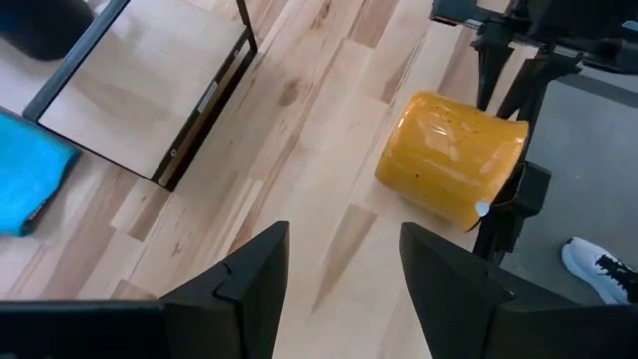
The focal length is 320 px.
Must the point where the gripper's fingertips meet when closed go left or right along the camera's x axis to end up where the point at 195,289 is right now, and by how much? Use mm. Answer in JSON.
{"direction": "left", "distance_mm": 35}

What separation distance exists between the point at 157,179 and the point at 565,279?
127.5cm

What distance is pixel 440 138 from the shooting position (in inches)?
10.14

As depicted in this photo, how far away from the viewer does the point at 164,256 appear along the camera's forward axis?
1.109 ft

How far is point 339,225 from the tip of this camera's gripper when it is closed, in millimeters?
234

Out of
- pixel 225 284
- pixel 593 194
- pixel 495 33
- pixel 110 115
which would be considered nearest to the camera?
pixel 225 284

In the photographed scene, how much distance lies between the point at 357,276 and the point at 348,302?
1.05 inches

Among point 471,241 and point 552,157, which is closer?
point 471,241

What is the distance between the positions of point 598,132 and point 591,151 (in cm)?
8.6

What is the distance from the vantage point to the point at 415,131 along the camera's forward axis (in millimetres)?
265

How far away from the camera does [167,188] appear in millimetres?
346

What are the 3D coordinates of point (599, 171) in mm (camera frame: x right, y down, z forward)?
(1012, -41, 1161)

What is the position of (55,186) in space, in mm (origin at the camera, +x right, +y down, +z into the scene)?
(-290, 5, 348)

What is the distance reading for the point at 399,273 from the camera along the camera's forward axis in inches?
12.88

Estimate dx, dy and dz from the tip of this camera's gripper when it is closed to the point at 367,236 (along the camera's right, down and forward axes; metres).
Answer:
(0.038, 0.038, 0.228)

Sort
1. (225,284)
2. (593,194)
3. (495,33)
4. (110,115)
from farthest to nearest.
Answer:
(593,194)
(110,115)
(495,33)
(225,284)

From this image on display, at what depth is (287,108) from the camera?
0.376 m

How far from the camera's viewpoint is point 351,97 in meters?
0.378

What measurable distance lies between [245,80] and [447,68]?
24.2cm

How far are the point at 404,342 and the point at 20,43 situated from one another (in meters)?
0.484

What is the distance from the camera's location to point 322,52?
15.55 inches

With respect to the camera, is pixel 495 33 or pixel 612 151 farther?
pixel 612 151

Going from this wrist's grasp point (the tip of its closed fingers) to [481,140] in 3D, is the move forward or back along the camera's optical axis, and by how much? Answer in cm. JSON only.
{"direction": "forward", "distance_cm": 13.7}

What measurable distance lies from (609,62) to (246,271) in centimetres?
31.6

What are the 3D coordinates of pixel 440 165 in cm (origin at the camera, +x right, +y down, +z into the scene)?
(9.5, -1.4, 25.8)

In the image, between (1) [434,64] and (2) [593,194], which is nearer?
(1) [434,64]

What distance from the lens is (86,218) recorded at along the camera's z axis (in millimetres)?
348
